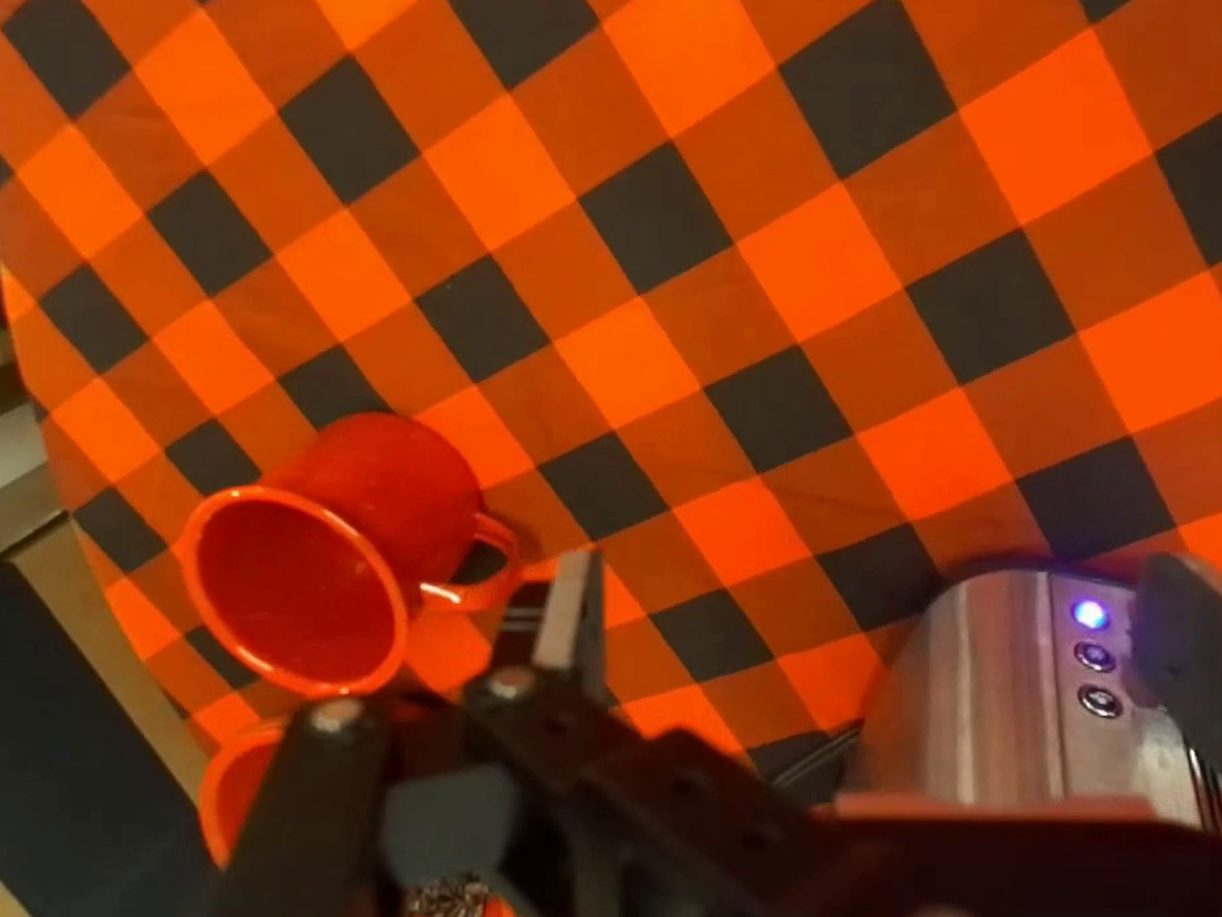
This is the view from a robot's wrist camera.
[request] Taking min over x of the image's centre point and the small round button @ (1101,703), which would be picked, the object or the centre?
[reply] the centre
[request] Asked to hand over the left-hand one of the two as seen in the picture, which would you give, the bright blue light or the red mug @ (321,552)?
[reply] the red mug
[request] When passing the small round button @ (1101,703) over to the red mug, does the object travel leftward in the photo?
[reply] yes
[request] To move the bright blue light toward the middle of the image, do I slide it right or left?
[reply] left
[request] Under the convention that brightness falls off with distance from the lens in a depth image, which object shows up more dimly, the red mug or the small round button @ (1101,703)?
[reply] the red mug
